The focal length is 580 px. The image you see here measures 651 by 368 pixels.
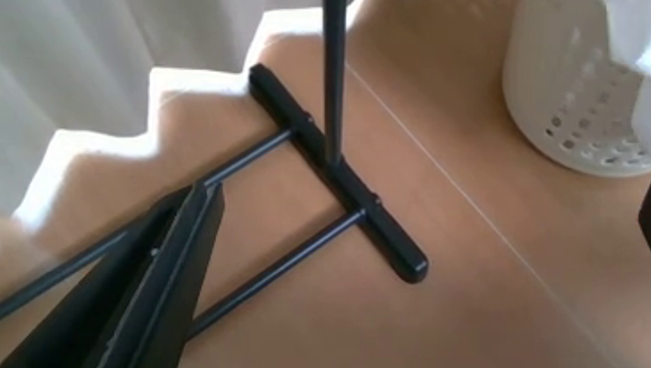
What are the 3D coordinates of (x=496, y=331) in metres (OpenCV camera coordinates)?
(0.233, 0.200, 0.766)

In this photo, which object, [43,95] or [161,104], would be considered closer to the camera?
[43,95]

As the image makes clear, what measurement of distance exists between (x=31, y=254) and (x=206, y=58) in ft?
1.192

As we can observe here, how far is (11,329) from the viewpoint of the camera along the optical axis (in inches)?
30.82

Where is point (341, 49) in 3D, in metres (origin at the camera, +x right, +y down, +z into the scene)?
(0.018, -0.139, 0.616)

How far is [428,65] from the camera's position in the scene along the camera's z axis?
3.170 feet

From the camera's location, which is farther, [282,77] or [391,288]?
[282,77]

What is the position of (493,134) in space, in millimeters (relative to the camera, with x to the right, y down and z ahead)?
(265, -78, 905)

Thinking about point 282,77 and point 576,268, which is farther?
point 282,77

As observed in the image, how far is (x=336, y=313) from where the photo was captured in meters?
0.781

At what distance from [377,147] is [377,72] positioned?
0.141 meters

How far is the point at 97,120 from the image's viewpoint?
0.828 meters

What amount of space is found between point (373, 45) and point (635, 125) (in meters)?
0.513

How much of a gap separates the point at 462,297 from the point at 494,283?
5.2 cm

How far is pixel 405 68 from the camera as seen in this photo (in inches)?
37.97

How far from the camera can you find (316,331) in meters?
0.770

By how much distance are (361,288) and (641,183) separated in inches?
18.44

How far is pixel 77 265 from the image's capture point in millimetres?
801

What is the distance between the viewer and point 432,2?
1.031 m

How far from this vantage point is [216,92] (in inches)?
37.03

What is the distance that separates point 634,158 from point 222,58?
606 mm
